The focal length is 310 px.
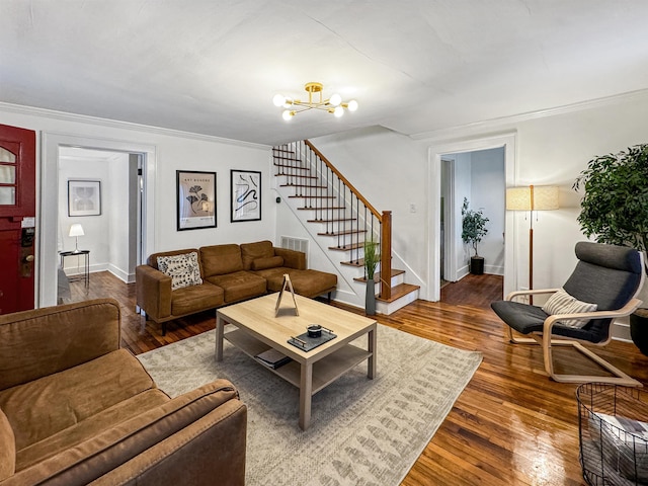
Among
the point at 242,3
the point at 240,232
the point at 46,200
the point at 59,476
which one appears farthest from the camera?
the point at 240,232

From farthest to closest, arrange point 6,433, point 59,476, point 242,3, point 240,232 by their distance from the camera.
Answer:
point 240,232 > point 242,3 > point 6,433 > point 59,476

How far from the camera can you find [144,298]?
355 cm

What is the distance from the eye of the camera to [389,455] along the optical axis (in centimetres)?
173

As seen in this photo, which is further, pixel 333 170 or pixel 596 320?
pixel 333 170

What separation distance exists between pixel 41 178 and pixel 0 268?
1018 millimetres

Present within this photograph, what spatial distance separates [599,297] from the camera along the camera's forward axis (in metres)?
2.54

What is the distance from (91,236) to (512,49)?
7239mm

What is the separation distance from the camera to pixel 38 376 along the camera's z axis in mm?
1676

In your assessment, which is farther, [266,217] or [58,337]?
[266,217]

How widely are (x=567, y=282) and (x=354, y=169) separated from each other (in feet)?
11.0

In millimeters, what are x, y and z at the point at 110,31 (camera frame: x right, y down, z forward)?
(-1245, -1234, 1797)

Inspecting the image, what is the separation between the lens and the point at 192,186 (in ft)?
14.4

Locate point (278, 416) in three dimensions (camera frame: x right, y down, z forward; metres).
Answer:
(-0.30, 1.16, 2.05)

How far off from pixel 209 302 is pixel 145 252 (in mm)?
1308

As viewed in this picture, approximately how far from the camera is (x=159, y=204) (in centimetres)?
410

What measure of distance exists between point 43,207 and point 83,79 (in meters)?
1.61

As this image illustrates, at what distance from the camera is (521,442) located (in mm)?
1812

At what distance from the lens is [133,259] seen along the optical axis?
17.9 feet

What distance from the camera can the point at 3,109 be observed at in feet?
9.89

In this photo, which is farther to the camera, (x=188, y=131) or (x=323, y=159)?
(x=323, y=159)

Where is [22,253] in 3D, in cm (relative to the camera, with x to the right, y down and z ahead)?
(-287, 10, 293)

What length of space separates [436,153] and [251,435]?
400cm
